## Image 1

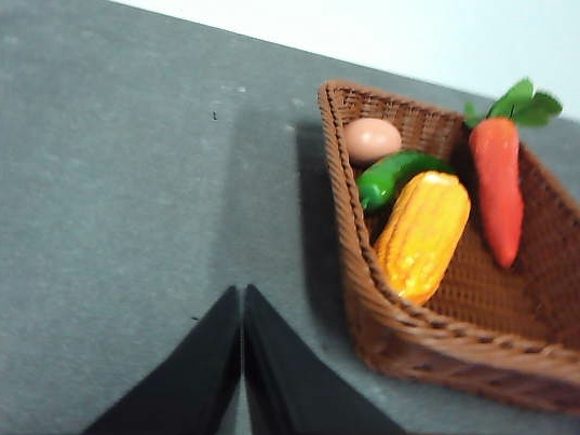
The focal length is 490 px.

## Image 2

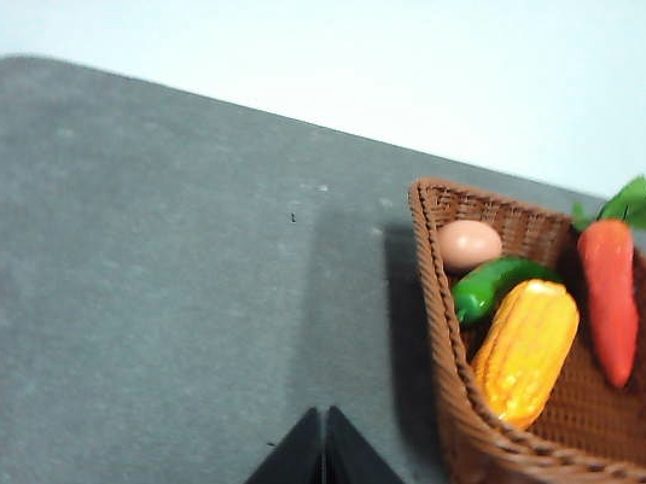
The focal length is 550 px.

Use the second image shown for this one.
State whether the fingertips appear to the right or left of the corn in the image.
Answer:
left
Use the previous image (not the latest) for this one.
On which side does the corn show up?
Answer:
right
